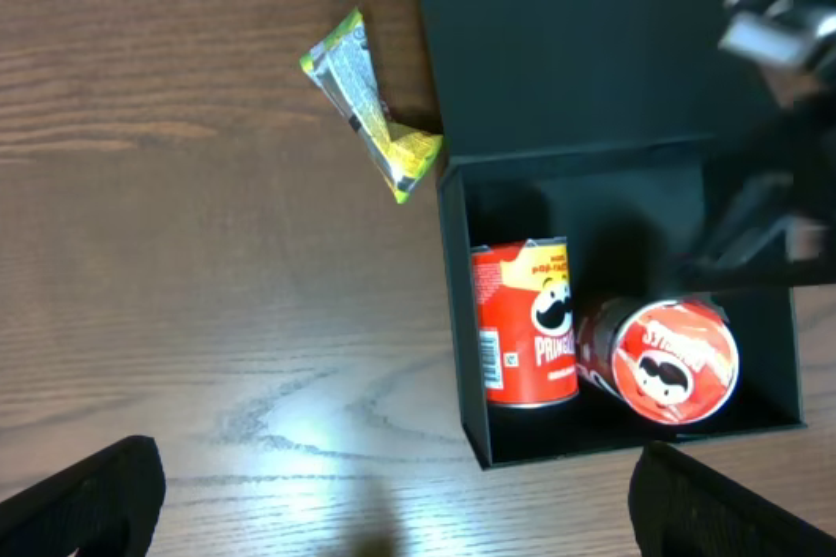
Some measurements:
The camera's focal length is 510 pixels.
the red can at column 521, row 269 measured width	5.8 cm
